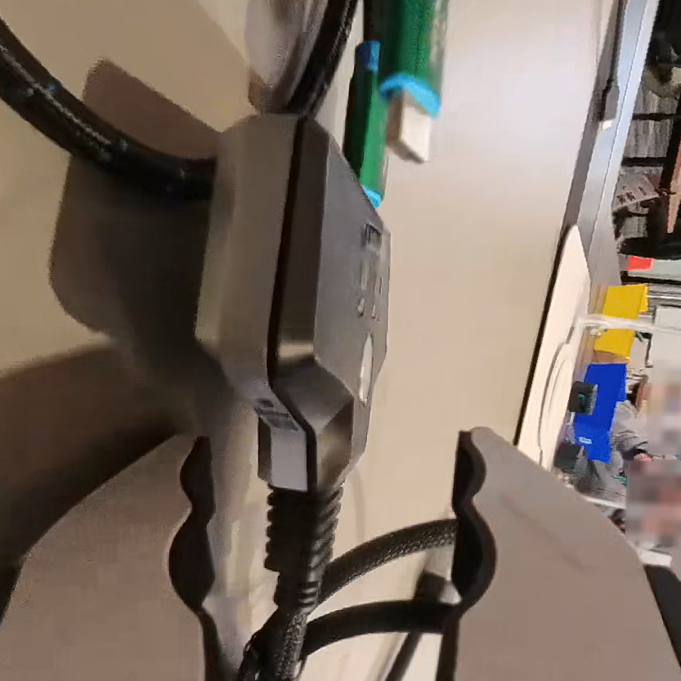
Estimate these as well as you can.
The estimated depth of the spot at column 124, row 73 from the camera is 12.3 centimeters.
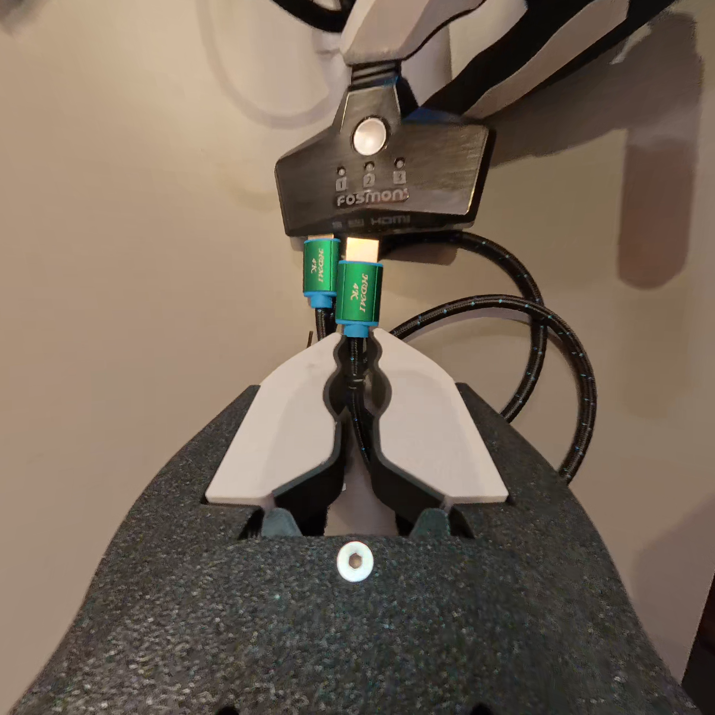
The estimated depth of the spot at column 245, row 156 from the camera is 16.1 centimeters.
